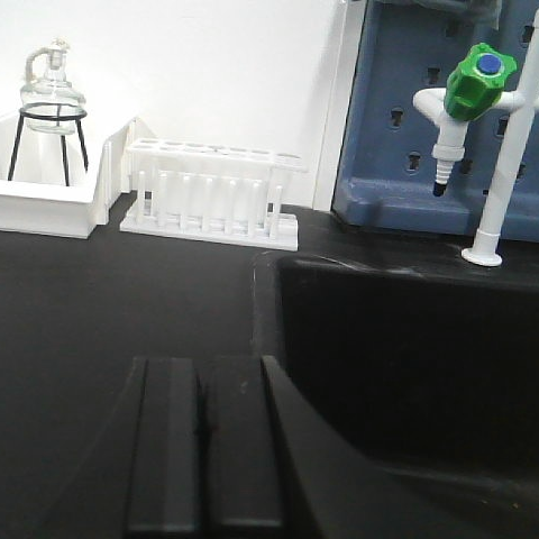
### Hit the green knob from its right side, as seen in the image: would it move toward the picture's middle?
yes

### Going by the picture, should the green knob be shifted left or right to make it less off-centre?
left

